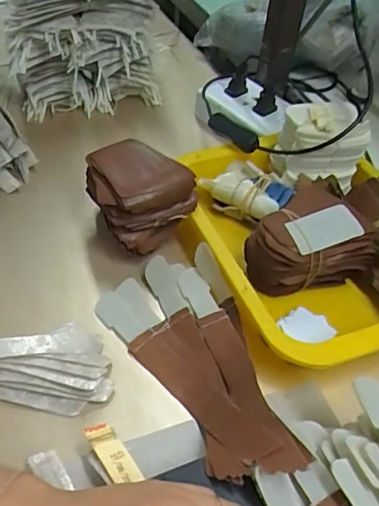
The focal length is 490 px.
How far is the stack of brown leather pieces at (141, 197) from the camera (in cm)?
46.0
